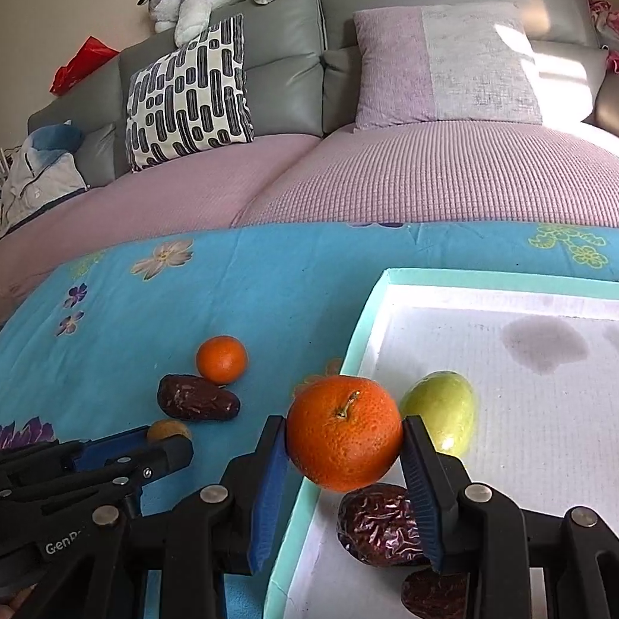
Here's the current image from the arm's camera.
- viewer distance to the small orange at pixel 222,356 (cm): 23.2
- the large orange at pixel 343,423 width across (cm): 3.6
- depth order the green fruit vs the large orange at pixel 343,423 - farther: green fruit
